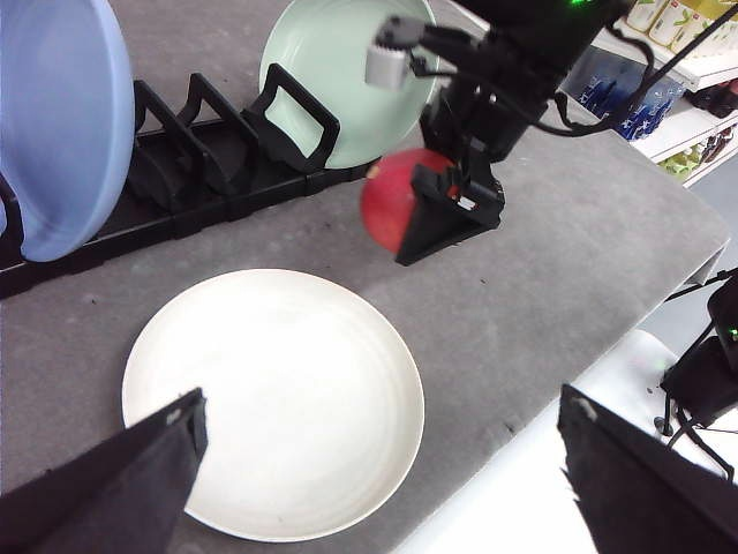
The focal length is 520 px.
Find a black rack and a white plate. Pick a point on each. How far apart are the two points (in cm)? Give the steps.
Black rack: at (198, 176), depth ≈ 42.7 cm
White plate: at (308, 377), depth ≈ 39.6 cm
Gap in the image plane ≈ 18.4 cm
Depth gap = 42.7 − 39.6 = 3.1 cm
Straight-line distance = √(gap in the image plane² + depth gap²) = √(18.4² + 3.1²) = 18.7 cm
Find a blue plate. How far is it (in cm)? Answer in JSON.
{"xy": [67, 80], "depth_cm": 34.6}
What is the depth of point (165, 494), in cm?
10.3
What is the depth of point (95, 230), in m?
0.33
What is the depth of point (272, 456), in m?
0.35
